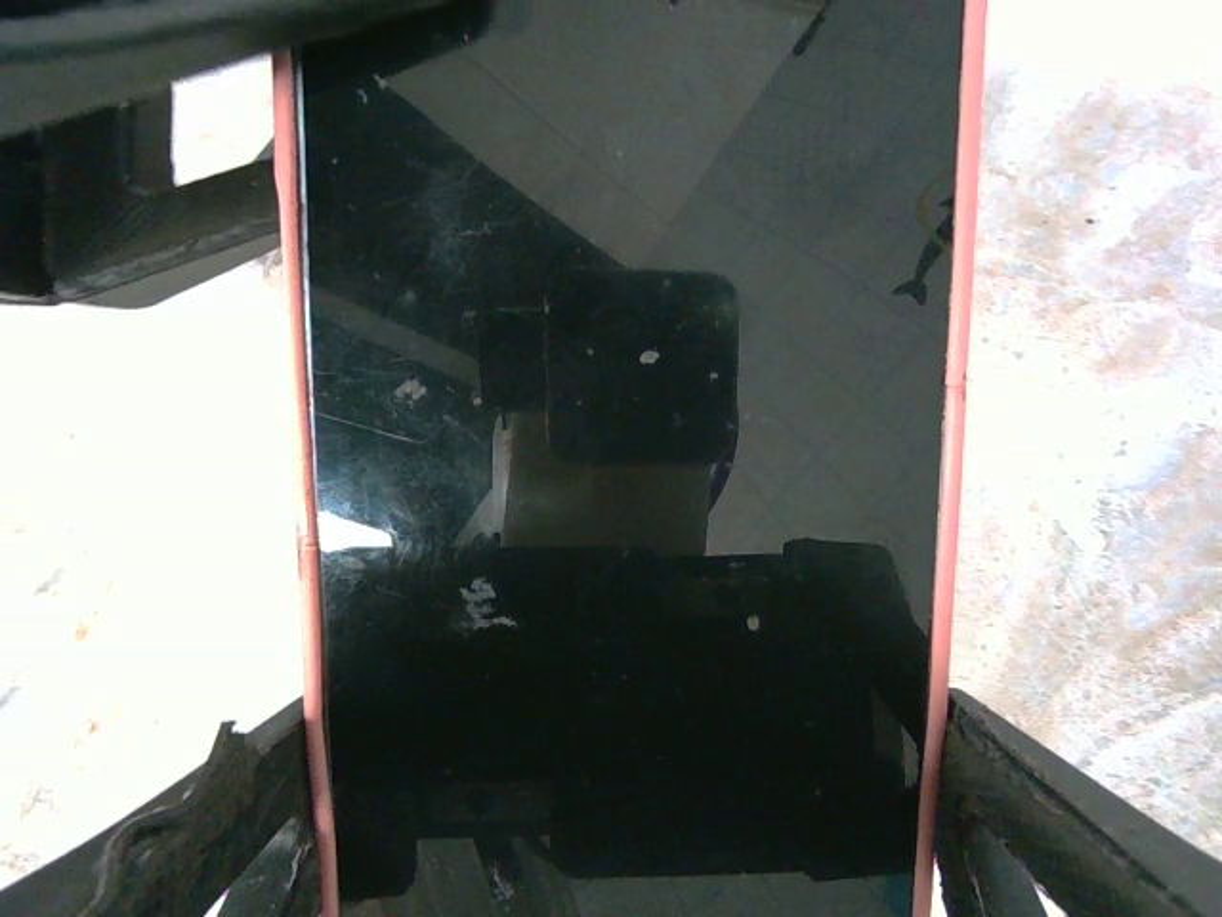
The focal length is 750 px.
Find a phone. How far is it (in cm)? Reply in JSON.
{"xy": [631, 478], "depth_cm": 8.5}
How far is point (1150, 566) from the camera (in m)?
0.187
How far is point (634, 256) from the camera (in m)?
0.083
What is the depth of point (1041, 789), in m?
0.068
